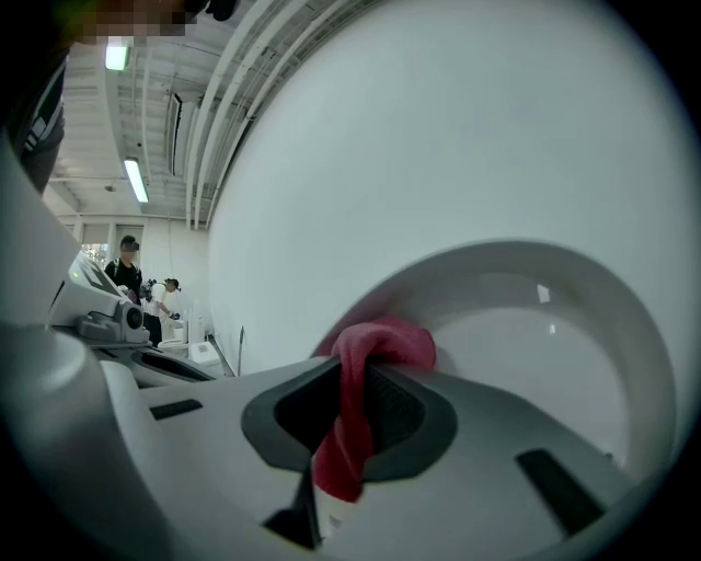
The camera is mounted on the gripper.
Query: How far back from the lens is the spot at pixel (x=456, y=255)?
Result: Around 8 centimeters.
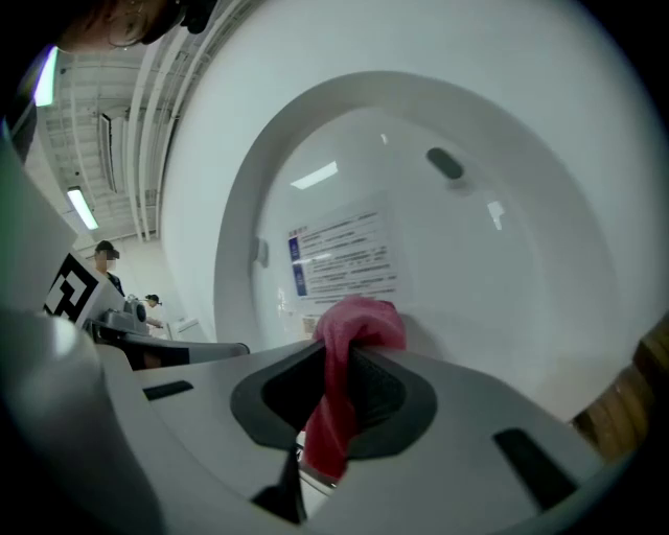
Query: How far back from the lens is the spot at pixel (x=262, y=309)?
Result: Around 24 centimeters.
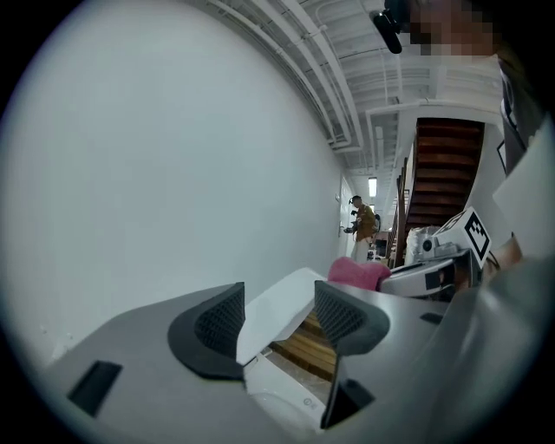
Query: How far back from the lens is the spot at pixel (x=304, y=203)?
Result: Around 122 centimeters.
